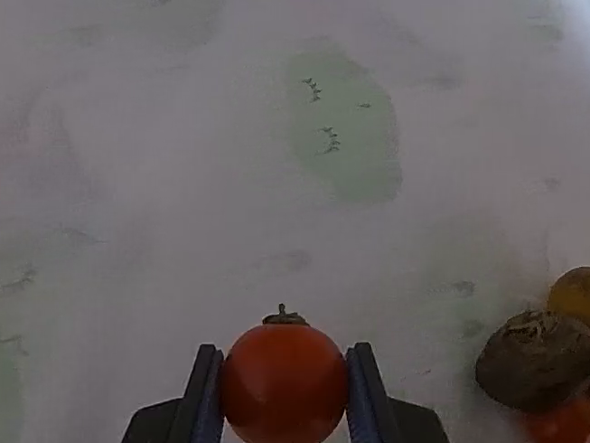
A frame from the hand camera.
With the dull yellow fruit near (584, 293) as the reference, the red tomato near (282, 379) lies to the left in the picture.
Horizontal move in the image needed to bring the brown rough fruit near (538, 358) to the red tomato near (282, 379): left.
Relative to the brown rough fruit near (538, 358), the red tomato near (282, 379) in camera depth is closer.
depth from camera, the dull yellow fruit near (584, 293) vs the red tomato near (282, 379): farther
